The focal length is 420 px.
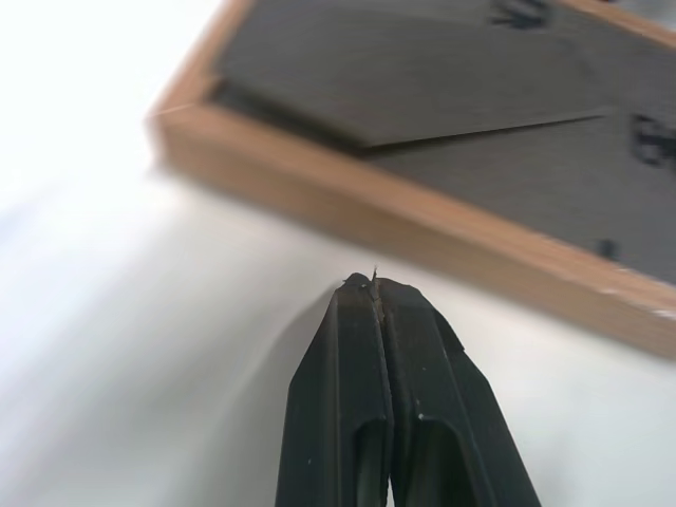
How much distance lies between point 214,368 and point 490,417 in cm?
6.0

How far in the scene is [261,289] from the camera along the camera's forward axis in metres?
0.101

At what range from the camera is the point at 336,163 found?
0.327ft

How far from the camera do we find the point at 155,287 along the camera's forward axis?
0.099m

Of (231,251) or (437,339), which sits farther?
(231,251)

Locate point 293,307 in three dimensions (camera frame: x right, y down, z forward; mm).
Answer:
(-11, 13, 100)

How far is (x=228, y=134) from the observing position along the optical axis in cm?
10.0

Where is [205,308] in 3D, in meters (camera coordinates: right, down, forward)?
(-0.031, 0.013, 0.098)

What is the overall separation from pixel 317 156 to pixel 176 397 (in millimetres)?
63

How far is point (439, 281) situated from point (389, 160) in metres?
0.032

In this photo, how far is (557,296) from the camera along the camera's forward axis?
0.103 m

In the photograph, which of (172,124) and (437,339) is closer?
(437,339)

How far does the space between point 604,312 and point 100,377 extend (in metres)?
0.119

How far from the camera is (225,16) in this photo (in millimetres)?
109

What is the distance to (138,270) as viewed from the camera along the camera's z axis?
100mm

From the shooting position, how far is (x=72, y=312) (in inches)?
3.70

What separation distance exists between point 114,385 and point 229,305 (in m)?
0.029

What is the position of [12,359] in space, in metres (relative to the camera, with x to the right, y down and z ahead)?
(-0.070, 0.022, 0.088)

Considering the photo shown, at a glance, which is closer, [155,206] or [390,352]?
[390,352]

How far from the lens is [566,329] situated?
0.346 ft

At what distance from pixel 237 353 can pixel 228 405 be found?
0.037 feet
